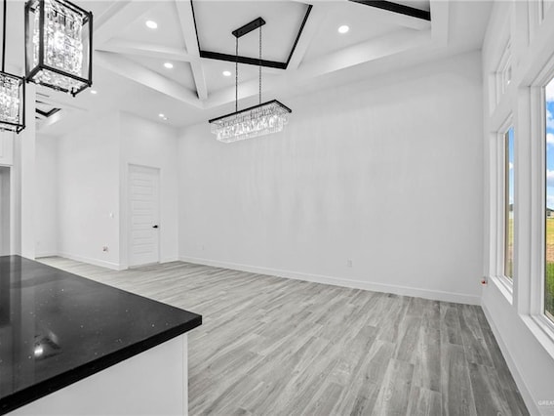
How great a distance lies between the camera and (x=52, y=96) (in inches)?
202

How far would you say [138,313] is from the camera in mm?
1009

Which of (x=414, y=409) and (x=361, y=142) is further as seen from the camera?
(x=361, y=142)

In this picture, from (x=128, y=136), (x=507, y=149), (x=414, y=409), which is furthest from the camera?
(x=128, y=136)

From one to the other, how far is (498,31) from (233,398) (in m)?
3.97

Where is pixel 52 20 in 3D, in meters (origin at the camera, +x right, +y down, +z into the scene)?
(-0.99, -0.82, 1.22)

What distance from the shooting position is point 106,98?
16.8 feet

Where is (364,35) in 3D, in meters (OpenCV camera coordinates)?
(1.20, -2.35, 3.70)

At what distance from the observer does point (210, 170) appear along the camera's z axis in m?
6.23

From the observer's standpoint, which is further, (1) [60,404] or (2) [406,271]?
(2) [406,271]

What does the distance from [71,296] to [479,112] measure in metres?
4.53

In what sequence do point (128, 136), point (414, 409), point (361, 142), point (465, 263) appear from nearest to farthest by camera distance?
point (414, 409) → point (465, 263) → point (361, 142) → point (128, 136)

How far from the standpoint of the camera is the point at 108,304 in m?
1.11

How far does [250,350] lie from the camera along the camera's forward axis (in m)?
2.45

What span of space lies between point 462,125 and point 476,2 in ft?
4.57

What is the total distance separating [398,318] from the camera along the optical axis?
3.13m

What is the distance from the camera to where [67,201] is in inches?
280

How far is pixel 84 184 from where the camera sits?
6.60 m

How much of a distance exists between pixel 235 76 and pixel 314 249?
337 cm

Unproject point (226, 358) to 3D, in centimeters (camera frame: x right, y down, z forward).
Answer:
(-42, 127, 231)

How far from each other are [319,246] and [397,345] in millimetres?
2312

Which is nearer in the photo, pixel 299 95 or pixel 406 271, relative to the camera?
pixel 406 271

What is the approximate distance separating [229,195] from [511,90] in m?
4.79
